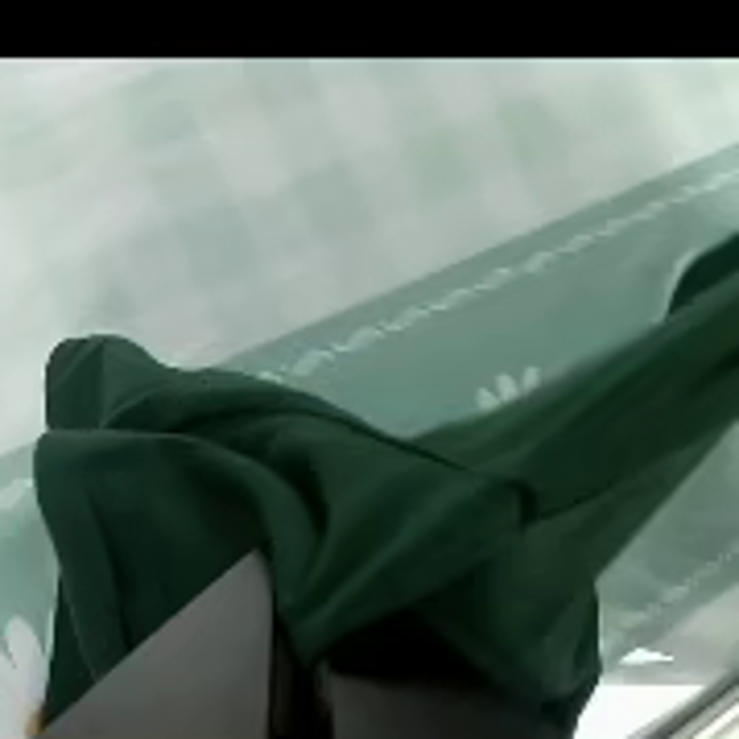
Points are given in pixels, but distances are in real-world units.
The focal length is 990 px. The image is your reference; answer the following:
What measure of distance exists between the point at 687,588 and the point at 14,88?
48.9 centimetres

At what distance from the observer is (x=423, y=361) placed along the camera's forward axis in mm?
573

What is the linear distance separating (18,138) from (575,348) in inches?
13.60

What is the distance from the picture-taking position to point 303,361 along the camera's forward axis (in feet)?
1.767

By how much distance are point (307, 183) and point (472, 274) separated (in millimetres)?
114

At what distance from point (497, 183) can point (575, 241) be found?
0.211 ft

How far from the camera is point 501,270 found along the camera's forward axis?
609 mm

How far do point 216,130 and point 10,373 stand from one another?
0.577 feet

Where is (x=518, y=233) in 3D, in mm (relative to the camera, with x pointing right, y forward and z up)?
(91, 619, 83)

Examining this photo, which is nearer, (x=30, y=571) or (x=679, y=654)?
(x=30, y=571)

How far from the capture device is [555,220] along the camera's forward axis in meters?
0.634

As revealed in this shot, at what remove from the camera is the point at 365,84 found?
1.937ft

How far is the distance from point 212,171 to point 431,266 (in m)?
0.139

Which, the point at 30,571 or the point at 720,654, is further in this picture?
the point at 720,654

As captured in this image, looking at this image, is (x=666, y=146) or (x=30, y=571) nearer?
(x=30, y=571)

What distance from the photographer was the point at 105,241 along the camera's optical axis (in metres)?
0.502

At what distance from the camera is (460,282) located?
59.4cm

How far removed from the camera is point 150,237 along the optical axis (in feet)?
1.684

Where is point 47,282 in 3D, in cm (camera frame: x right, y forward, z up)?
(-15.9, 48.5, 4.3)

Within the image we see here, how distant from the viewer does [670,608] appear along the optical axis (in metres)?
0.621

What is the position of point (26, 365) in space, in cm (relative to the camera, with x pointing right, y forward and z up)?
(-16.6, 47.2, 0.2)
